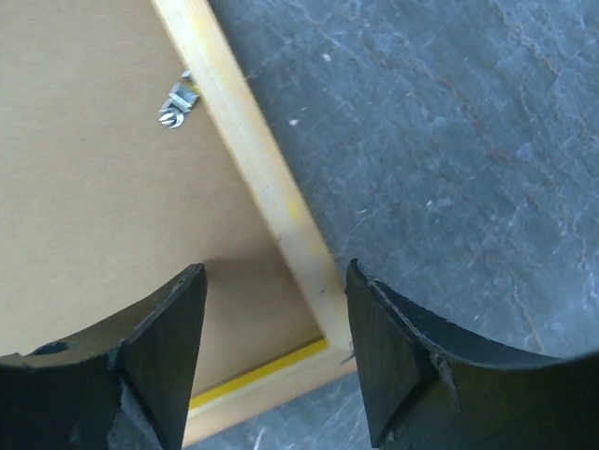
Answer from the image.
Relative to the camera, is point column 40, row 194 nearer than point column 484, row 247? Answer in JSON. Answer: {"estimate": true}
how far away is point column 102, row 395 from point column 185, row 292
Answer in centimeters. Answer in JSON. Answer: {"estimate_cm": 5}
is point column 179, row 422 more distant from the lens than point column 343, row 103
Answer in JSON. Answer: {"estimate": false}
Point column 185, row 292 vs point column 88, row 210, which is nearer the lens? Answer in JSON. Answer: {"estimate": "point column 185, row 292"}
Need depth of point column 102, row 395 from the camera. Answer in centimeters. Answer in JSON. Answer: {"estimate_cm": 6}
